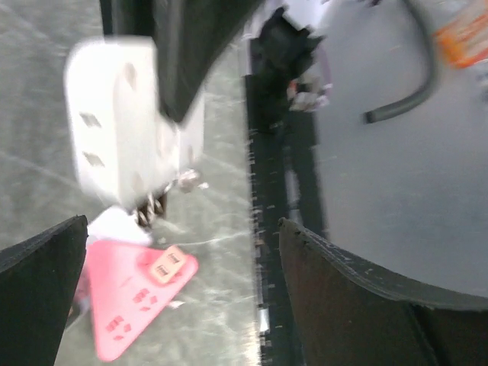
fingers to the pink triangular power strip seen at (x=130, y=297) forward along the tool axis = 6cm.
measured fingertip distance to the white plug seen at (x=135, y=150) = 5cm.
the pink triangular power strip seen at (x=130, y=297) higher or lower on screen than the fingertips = Lower.
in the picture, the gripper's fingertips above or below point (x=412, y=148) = Below.
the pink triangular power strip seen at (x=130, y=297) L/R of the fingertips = Left.
